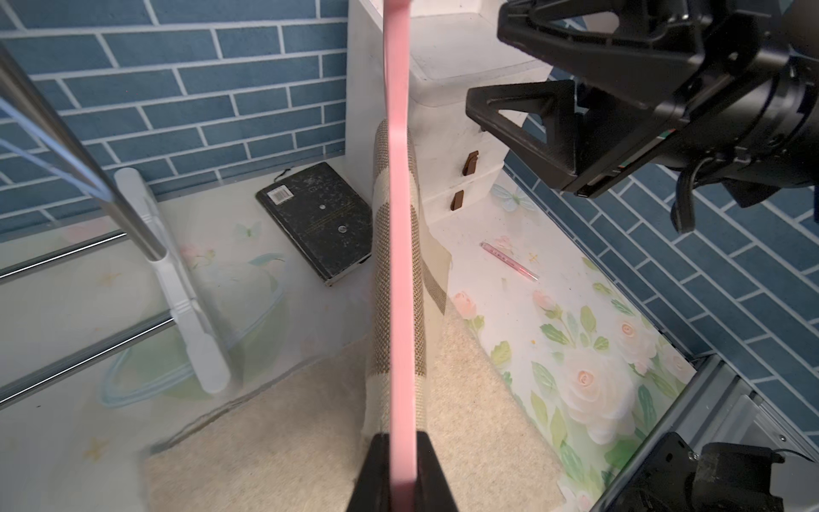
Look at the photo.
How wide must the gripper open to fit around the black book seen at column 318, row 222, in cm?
Roughly 14.9 centimeters
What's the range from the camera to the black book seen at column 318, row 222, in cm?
Roughly 49.5 centimeters
